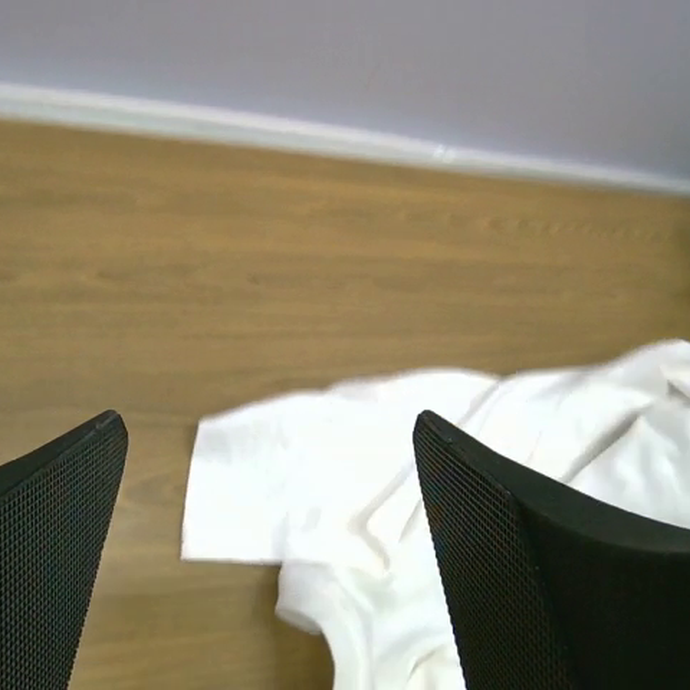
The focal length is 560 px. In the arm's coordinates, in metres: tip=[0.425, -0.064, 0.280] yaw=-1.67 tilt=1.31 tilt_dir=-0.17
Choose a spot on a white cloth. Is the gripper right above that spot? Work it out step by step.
White cloth: pixel (304, 482)
Going straight down, the gripper lands at: (177, 535)
Offset right in the image ≈ 0.088 m
Offset up in the image ≈ 0.040 m
Image right, in the arm's axes = (cos(yaw), sin(yaw)) = (cos(-1.67), sin(-1.67)) = (-0.099, -0.995)
Image up, in the arm's axes = (-sin(yaw), cos(yaw)) = (0.995, -0.099)
Move = offset right × image right + offset up × image up = 0.088 × (-0.099, -0.995) + 0.040 × (0.995, -0.099) = (0.031, -0.092) m
Goal = tip + move = (0.425, -0.064) + (0.031, -0.092) = (0.456, -0.156) m
Distance to move = √(0.031² + (-0.092)²) = 0.097 m
Lined up (within 0.02 m)? 0.097 ≥ 0.02, so no
